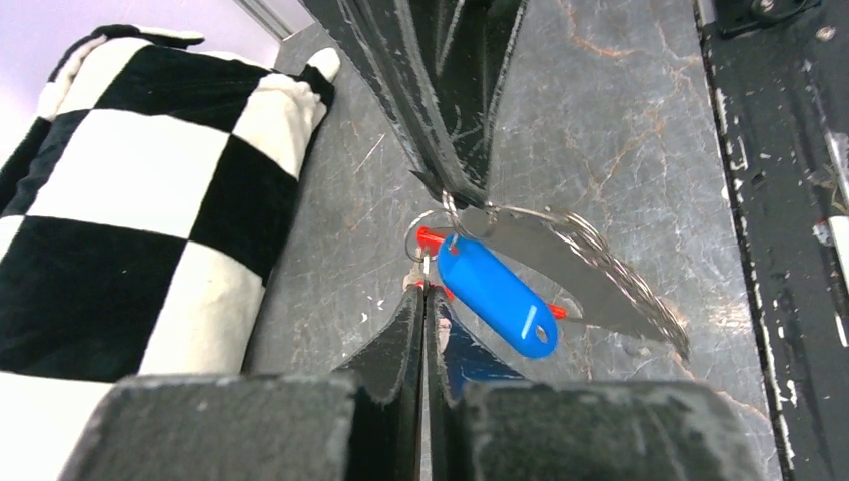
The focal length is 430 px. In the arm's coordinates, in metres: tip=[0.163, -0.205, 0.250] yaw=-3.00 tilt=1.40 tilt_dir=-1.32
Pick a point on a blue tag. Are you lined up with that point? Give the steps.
Blue tag: pixel (485, 285)
Where the gripper would land if lowered vertically: (600, 389)
Offset right in the picture ≈ 0.025 m (measured parallel to the ground, though from here the point appears left of the landing spot)
Offset up in the picture ≈ -0.004 m
Picture right, in the arm's axes = (cos(yaw), sin(yaw)) = (cos(-3.00), sin(-3.00)) = (-0.990, -0.141)
Picture up, in the arm's axes = (-sin(yaw), cos(yaw)) = (0.141, -0.990)
Move = offset right × picture right + offset up × picture up = 0.025 × (-0.990, -0.141) + (-0.004) × (0.141, -0.990) = (-0.025, 0.000) m
Target = tip + move = (0.163, -0.205) + (-0.025, 0.000) = (0.138, -0.205) m
Distance to move = √((-0.025)² + 0.000²) = 0.025 m
Lined up (within 0.02 m)? 0.025 ≥ 0.02, so no
